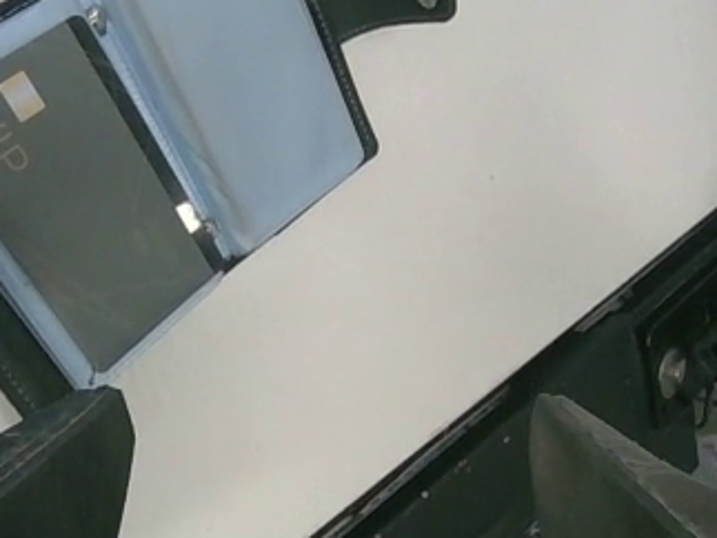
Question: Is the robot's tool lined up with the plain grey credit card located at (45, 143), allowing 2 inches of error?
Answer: no

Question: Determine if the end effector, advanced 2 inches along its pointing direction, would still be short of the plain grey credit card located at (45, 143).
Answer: yes

